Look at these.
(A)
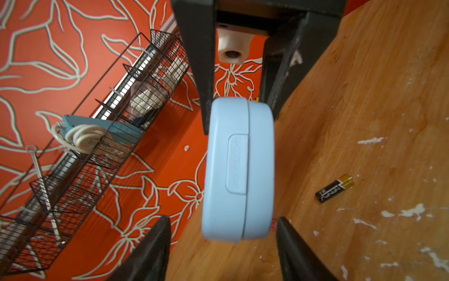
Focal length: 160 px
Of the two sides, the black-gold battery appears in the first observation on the right.
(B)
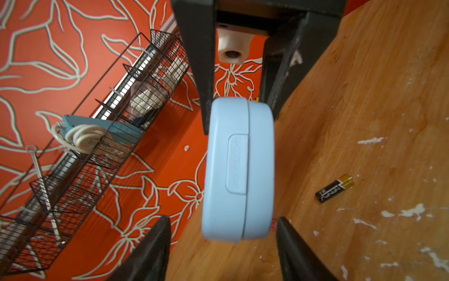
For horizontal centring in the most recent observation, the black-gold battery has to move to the left.
